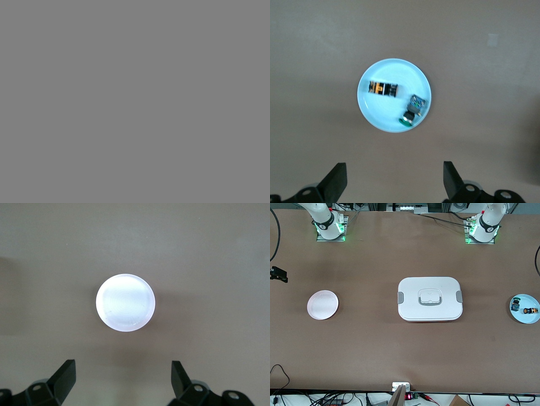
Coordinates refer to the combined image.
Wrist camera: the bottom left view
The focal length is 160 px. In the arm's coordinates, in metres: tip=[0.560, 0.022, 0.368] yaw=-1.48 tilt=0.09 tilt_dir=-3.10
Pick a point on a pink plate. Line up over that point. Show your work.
Pink plate: at (125, 302)
Going straight down, the gripper lands at: (132, 300)
Gap right in the picture: about -0.019 m
Gap up in the picture: about -0.007 m
Picture right, in the arm's axes = (cos(yaw), sin(yaw)) = (cos(-1.48), sin(-1.48)) = (0.091, -0.996)
Picture up, in the arm's axes = (-sin(yaw), cos(yaw)) = (0.996, 0.091)
Move = gap right * picture right + gap up * picture up = -0.019 * (0.091, -0.996) + (-0.007) * (0.996, 0.091) = (-0.009, 0.018) m
New position = tip + move = (0.560, 0.022) + (-0.009, 0.018) = (0.551, 0.040) m
Distance to move = sqrt((-0.009)^2 + 0.018^2) = 0.02012 m
Lined up before moving (within 0.02 m)? 0.02012 >= 0.02, so no
